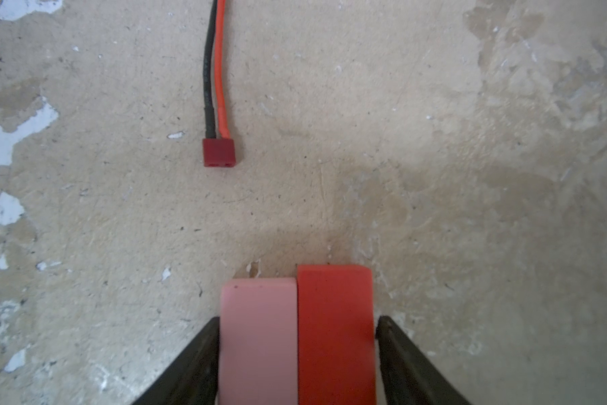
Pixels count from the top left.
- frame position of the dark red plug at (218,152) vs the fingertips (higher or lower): higher
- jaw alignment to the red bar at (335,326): 14 mm right / 8 mm up
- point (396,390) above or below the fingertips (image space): below
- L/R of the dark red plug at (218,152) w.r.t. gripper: left
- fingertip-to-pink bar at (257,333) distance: 18 mm
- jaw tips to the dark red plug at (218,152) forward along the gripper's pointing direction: 38 mm
